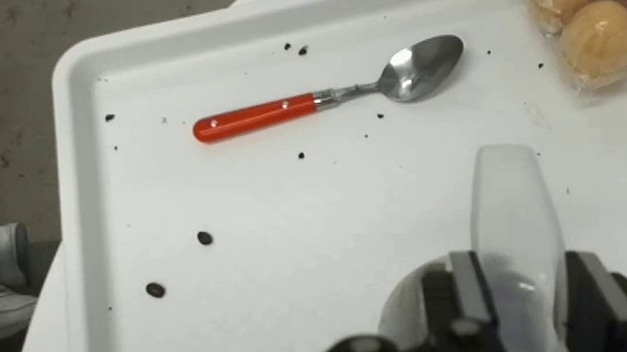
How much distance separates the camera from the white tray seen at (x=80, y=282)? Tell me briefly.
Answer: Looks like 446 mm.
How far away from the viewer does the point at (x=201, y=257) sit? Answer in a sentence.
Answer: I'd say 453 mm.
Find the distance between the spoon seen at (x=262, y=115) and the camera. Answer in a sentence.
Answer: That's 475 mm.
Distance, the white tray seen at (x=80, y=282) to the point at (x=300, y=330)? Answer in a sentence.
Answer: It's about 142 mm.
